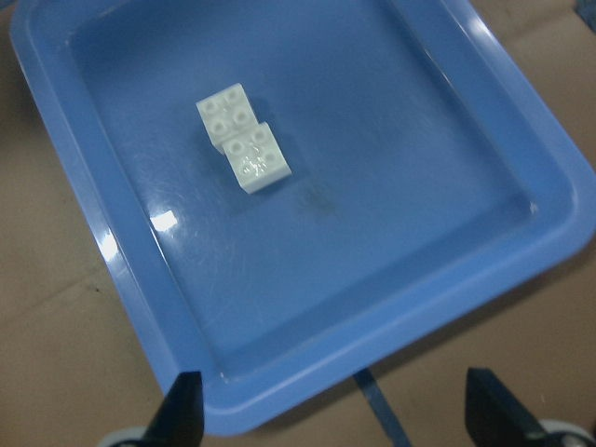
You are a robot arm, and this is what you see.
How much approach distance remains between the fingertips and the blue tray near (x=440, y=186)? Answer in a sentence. Projected onto the approach axis, the distance from the fingertips to the blue tray near (x=440, y=186) comes to 0.114 m.
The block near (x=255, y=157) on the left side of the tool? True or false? true
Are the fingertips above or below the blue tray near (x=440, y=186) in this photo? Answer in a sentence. The fingertips appear below the blue tray near (x=440, y=186) in the photo.
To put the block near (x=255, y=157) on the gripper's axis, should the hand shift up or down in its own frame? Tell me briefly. It's up.
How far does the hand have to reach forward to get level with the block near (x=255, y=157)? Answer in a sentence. The along-axis distance from the fingertips to the block near (x=255, y=157) works out to 0.116 m.
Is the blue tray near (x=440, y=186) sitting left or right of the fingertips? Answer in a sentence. Horizontally, the blue tray near (x=440, y=186) is offset from the gripper to the right.
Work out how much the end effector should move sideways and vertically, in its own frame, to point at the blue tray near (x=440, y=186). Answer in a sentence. Move the gripper 0.074 m to the right and 0.071 m up.
